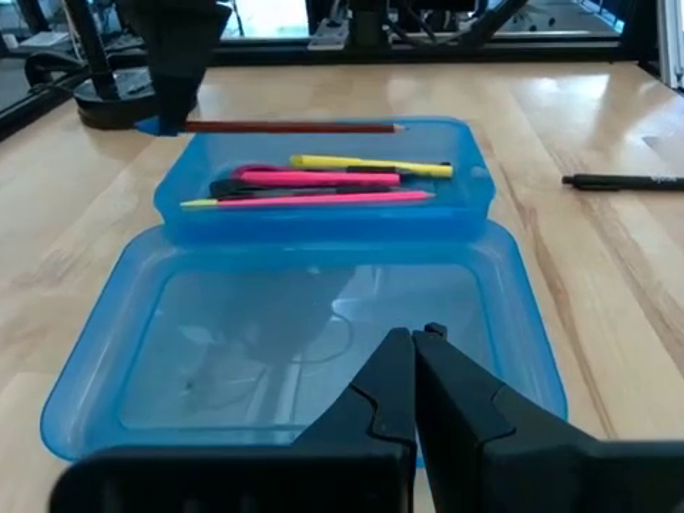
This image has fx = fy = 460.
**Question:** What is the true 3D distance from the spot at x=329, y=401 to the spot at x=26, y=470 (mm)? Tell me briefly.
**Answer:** roughly 130 millimeters

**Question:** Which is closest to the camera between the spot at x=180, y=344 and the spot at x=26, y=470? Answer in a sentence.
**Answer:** That's the spot at x=26, y=470.

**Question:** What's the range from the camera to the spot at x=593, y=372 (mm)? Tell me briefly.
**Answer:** About 216 millimeters from the camera.

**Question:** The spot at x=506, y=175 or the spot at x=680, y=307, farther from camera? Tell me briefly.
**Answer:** The spot at x=506, y=175.

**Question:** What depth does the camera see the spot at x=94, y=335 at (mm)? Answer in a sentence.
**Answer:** The depth is 230 millimeters.

